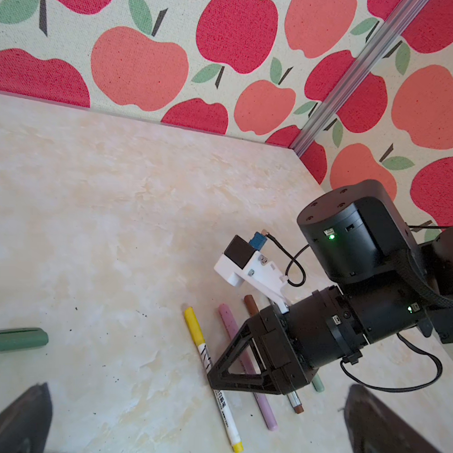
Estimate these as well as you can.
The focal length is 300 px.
Trimming one side off the image so that the stubby dark green plastic cap at (7, 341) stays in, which side goes, the left or right?
1) left
2) right
2
Would packing the stubby dark green plastic cap at (7, 341) away shrink the tally of items left of the gripper in the camera's view?
1) yes
2) no
1
